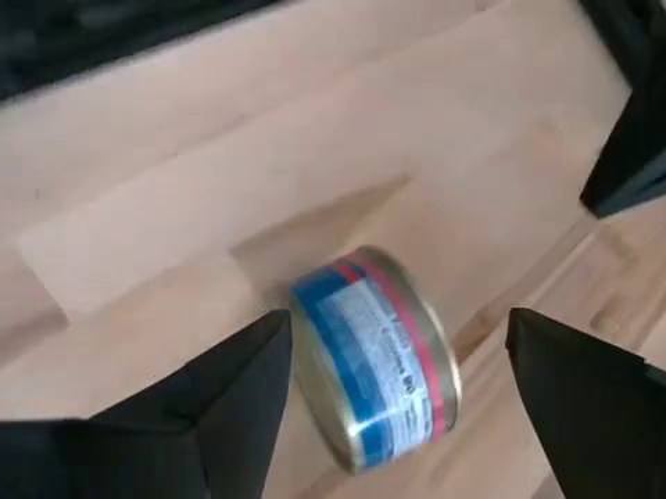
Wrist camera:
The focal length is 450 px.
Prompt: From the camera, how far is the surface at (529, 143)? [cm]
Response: 30.6 centimetres

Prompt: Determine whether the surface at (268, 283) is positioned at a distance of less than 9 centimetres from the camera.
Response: nope

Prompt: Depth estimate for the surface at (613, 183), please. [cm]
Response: 17.7 centimetres

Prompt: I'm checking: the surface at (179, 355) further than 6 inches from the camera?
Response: yep

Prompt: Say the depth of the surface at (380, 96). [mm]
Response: 270 millimetres

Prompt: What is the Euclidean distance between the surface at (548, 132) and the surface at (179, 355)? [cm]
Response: 28.3 centimetres

